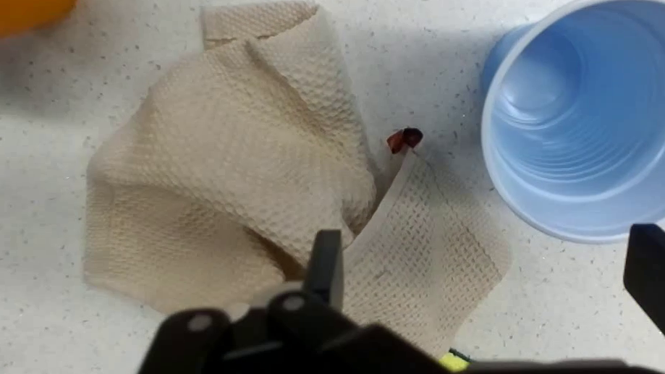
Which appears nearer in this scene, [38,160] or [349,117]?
[349,117]

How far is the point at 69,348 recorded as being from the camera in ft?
1.283

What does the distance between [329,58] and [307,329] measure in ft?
0.651

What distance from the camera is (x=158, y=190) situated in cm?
32.1

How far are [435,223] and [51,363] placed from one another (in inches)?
11.68

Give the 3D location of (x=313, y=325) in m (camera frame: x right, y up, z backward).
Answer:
(-0.004, -0.028, -0.108)

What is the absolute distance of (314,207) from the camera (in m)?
0.261

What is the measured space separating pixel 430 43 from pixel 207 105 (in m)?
0.124

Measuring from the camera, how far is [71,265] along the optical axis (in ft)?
1.208

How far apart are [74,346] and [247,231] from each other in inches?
7.35

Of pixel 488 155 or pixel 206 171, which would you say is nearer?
pixel 488 155

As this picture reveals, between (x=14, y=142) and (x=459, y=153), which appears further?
(x=14, y=142)

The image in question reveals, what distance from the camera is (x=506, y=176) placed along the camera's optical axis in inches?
7.94

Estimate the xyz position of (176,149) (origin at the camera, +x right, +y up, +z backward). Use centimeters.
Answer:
(-7.8, 1.9, -27.8)

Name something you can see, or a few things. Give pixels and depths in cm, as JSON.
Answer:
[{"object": "crumpled beige cloth", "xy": [229, 144], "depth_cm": 27.7}, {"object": "blue cup", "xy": [612, 116], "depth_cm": 25.9}]

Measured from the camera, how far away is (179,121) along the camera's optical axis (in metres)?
0.280

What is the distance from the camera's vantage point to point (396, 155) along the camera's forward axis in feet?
0.998

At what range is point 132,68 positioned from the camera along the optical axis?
31.9 centimetres
